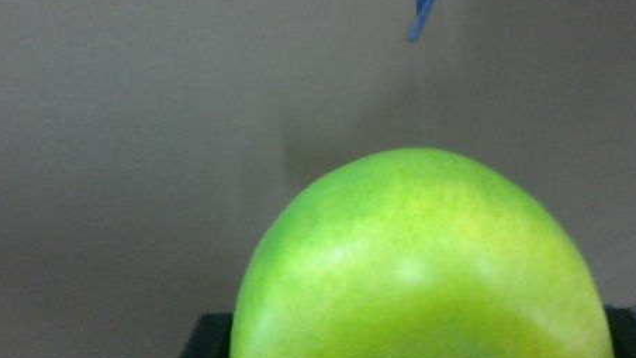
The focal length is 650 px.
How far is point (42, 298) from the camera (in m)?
0.19
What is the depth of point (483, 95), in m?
0.20
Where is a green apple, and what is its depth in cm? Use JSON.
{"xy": [415, 298], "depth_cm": 12.2}
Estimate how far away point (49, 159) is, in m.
0.19
